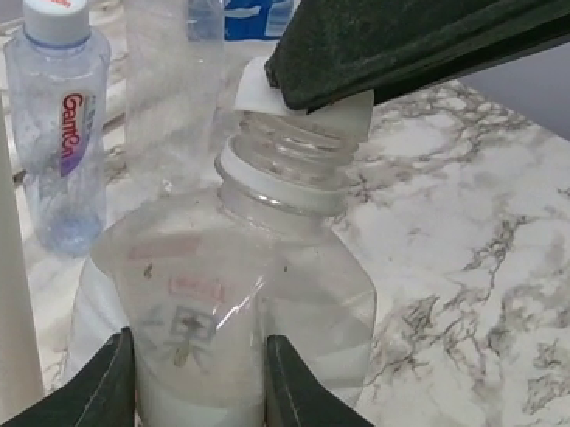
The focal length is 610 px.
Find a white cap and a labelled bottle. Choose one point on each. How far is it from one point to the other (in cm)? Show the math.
White cap: pixel (55, 5), depth ≈ 29.5 cm
Labelled bottle: pixel (210, 272), depth ≈ 14.1 cm
Difference in the image plane ≈ 15.3 cm
Depth difference = 29.5 − 14.1 = 15.4 cm
Distance = √(difference in the image plane² + depth difference²) = √(15.3² + 15.4²) = 21.7 cm
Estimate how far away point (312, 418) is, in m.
0.093
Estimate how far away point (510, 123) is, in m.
0.624
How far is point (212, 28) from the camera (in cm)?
39.8
